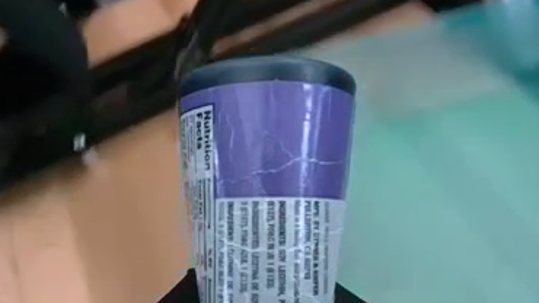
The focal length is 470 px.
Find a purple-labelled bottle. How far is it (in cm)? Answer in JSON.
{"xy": [265, 248], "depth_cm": 7.5}
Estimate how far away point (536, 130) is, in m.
0.297
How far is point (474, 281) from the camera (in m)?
0.257
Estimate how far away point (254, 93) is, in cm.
7.4
